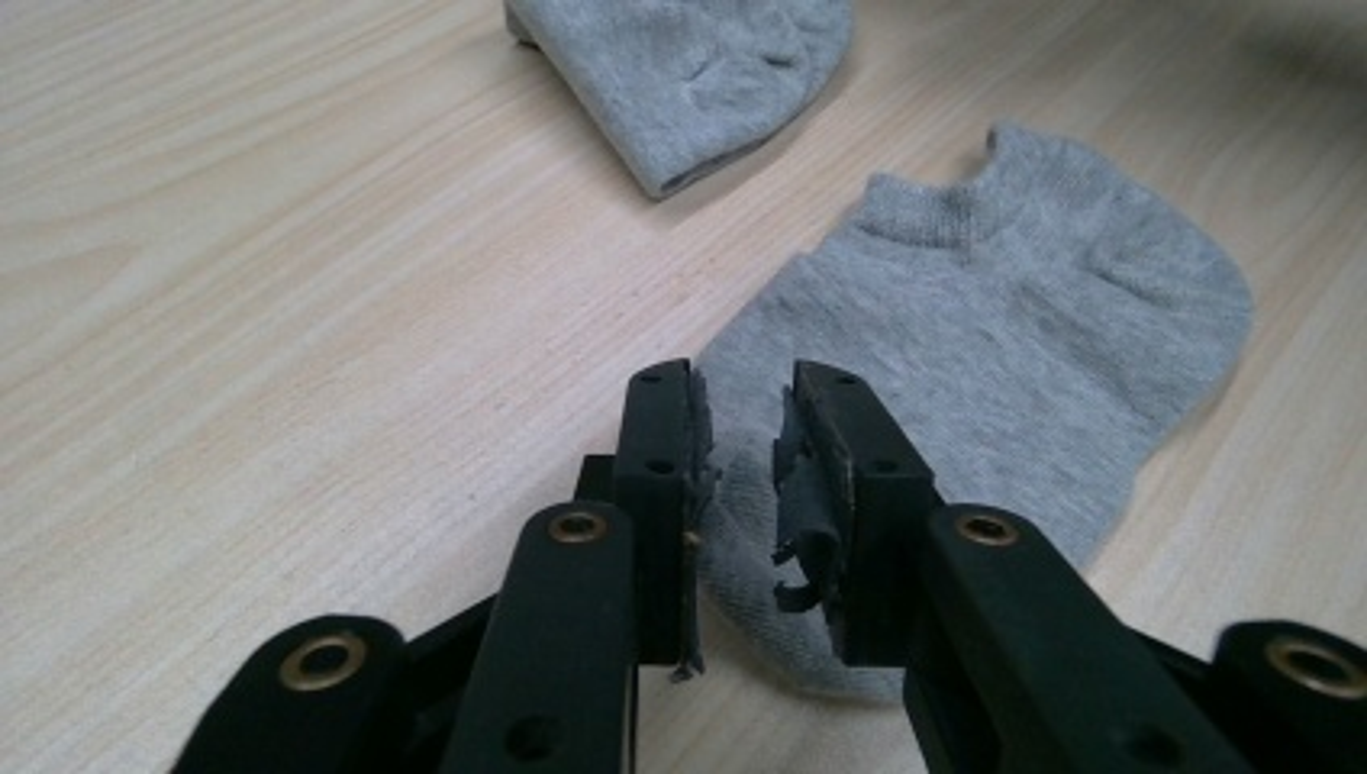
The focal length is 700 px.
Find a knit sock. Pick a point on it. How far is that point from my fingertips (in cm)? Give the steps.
Where the fingertips would meet: pixel (743, 433), depth ≈ 11.4 cm
Knit sock: pixel (1026, 301), depth ≈ 15.9 cm
Forward = object depth − fingertip depth = 15.9 − 11.4 = 4.5 cm
Right of the fingertips ≈ 6.8 cm
Down from the fingertips ≈ -2.7 cm
Distance = √(forward² + right² + down²) = √(4.5² + 6.8² + (-2.7)²) = 8.6 cm
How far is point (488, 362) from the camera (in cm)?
14.3
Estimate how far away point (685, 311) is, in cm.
15.2
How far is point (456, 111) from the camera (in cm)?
18.0
